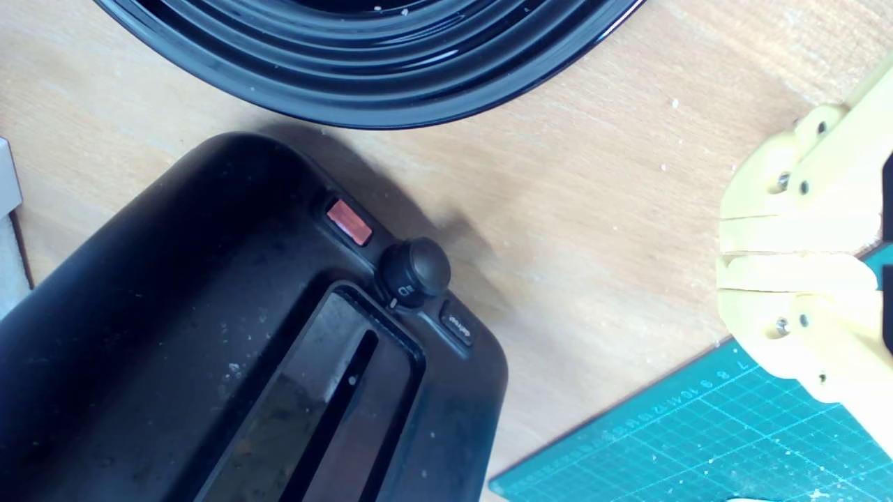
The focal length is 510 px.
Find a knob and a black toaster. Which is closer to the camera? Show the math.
Knob: pixel (412, 270), depth ≈ 27.9 cm
Black toaster: pixel (208, 334), depth ≈ 21.4 cm
Comparison: 21.4 < 27.9
Closer to the camera: black toaster
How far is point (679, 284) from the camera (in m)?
0.313
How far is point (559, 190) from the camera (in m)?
0.297
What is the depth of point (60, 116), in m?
0.406
